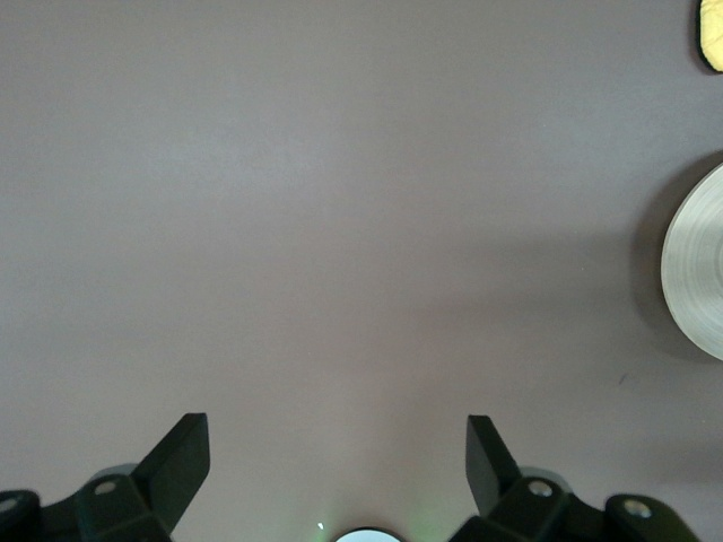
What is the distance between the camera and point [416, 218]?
0.605 metres
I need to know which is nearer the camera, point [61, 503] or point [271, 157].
point [61, 503]
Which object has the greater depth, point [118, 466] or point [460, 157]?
point [118, 466]
